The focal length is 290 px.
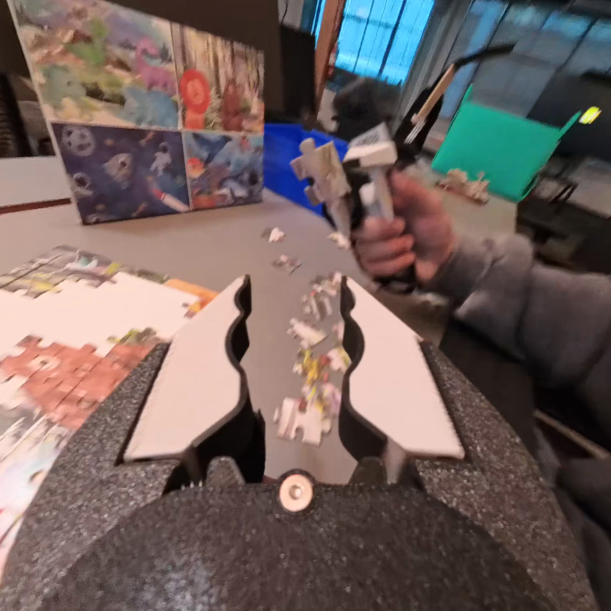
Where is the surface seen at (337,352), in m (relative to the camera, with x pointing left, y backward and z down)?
(-0.033, -0.301, 0.049)

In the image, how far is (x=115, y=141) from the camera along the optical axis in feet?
1.15

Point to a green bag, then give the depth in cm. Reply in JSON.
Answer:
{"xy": [495, 149], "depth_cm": 118.3}

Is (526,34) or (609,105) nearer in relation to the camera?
(609,105)

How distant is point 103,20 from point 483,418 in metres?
0.48

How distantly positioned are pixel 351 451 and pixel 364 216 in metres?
0.24

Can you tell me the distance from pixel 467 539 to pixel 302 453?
184 mm

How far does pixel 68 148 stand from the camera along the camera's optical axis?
32.0 cm

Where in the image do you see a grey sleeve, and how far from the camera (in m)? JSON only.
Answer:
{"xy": [550, 316], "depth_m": 0.306}

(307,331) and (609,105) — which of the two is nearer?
(307,331)

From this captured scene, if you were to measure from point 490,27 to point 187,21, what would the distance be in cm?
707.9

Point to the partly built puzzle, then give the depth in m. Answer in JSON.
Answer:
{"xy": [69, 335], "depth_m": 0.237}

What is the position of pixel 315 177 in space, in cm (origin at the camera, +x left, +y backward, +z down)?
(-0.7, -19.4, -8.6)

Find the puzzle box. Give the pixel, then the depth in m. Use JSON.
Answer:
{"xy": [143, 120], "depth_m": 0.363}

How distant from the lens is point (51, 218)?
0.35m

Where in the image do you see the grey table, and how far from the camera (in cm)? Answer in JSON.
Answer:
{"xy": [217, 246], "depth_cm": 40.0}

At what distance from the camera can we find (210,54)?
39.2 centimetres

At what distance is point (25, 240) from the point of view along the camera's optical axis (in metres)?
0.31

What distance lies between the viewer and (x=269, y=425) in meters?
0.22

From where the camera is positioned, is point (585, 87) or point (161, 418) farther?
point (585, 87)

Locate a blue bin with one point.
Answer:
[288,157]

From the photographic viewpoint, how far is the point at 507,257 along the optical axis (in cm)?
30.7

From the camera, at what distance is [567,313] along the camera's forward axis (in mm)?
300
